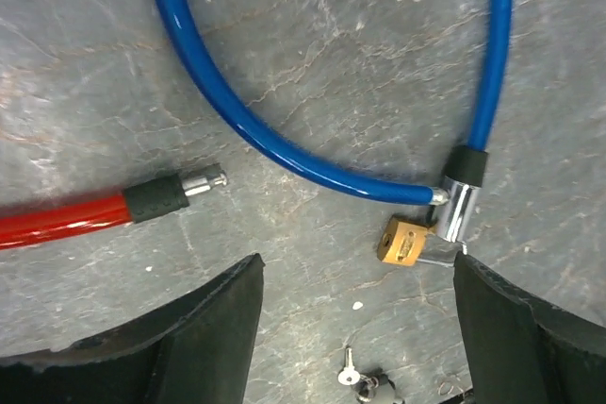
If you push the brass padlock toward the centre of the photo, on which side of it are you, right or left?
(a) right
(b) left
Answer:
a
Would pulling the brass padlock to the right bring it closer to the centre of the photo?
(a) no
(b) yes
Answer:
a
